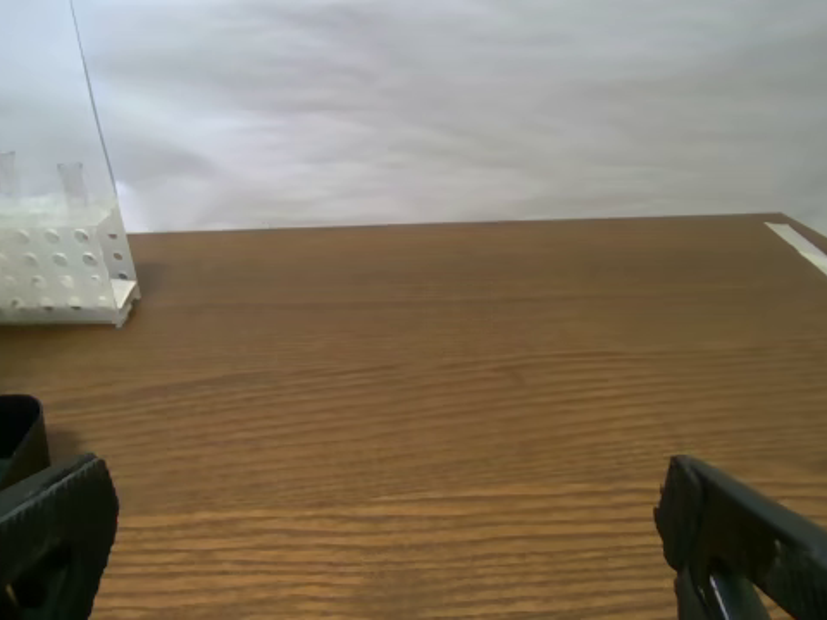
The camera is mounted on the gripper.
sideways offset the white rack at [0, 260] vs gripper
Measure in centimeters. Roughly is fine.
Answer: 31 cm left
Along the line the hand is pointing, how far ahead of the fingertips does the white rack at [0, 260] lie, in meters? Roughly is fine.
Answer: 0.29 m
